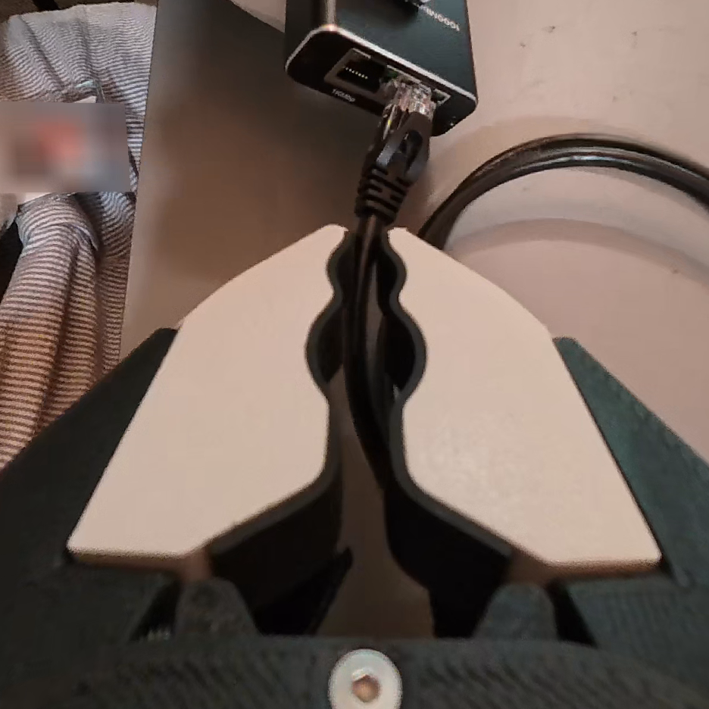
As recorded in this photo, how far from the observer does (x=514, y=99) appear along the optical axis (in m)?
0.203

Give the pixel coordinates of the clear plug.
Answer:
(405,104)

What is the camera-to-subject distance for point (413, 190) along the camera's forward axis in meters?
0.198

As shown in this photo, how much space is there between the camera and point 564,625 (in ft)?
0.215

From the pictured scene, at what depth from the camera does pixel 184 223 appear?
20.3 cm

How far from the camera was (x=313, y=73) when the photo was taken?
146mm

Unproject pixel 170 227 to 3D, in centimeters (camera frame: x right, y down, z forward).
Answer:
(-6.2, -4.6, 20.3)

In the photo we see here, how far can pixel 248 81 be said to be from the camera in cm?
21.6

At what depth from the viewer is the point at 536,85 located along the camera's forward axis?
20.4cm

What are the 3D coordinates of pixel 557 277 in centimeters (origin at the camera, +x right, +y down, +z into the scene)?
(6.3, -2.6, 18.6)

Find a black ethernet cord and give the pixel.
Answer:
(363, 356)

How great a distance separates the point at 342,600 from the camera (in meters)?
0.171
